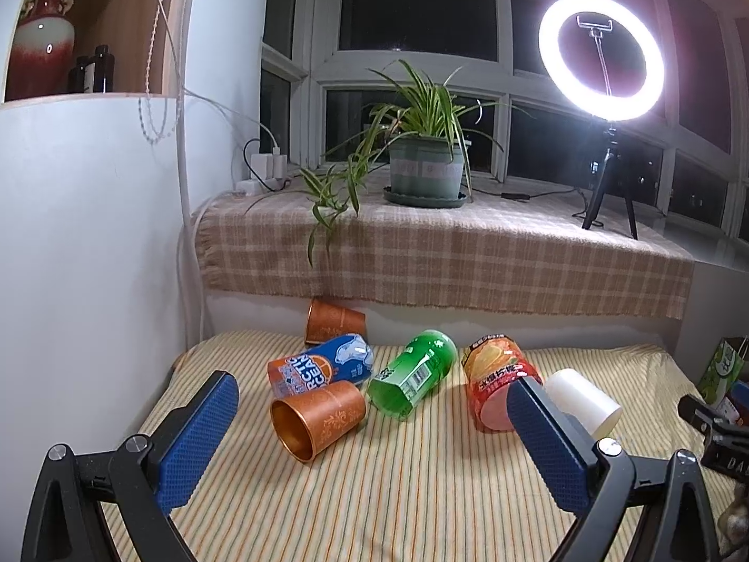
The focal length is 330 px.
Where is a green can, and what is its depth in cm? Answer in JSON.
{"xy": [427, 359], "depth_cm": 37.6}
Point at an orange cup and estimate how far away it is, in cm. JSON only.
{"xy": [311, 420], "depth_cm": 27.9}
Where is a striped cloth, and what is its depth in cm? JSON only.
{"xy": [436, 513], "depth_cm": 24.5}
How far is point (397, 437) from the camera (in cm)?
33.6
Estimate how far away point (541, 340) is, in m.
0.494
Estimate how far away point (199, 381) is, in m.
0.395
